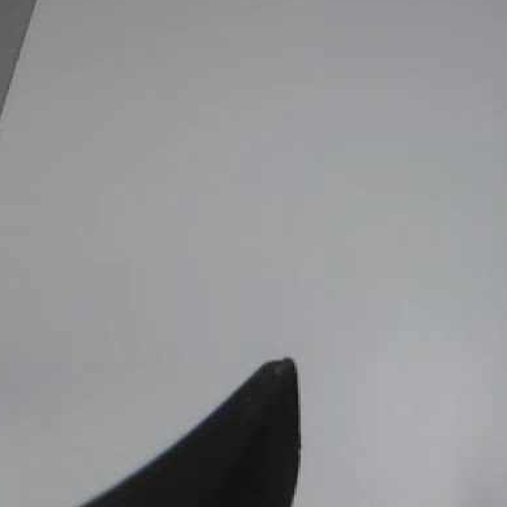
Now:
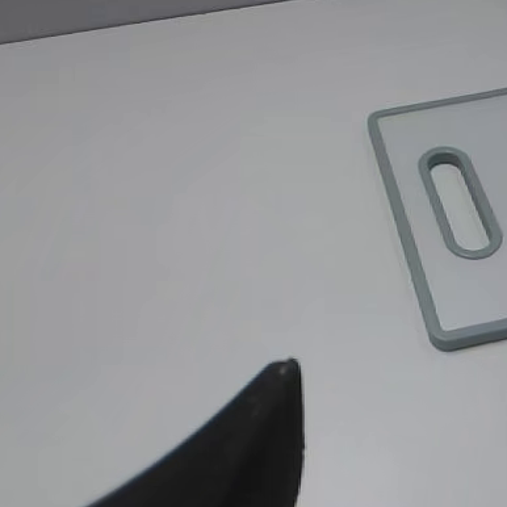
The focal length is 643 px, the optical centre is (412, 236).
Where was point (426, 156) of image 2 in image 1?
out of view
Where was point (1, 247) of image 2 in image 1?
[133, 217]
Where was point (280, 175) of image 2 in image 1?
[417, 163]
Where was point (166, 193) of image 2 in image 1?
[294, 171]
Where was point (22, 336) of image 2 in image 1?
[151, 329]
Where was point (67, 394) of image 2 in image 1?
[191, 405]
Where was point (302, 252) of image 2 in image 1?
[433, 273]
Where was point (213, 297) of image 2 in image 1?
[335, 315]
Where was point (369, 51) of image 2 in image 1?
out of view
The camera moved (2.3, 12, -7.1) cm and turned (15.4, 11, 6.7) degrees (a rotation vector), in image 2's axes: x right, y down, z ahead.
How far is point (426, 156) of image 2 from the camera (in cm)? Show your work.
Same point in image 1: out of view, so can't triangulate
Estimated depth ~ 50.0 cm
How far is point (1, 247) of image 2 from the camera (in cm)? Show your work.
Same point in image 1: (133, 217)
Lens distortion: too large to triangulate
Estimated depth ~ 45.9 cm
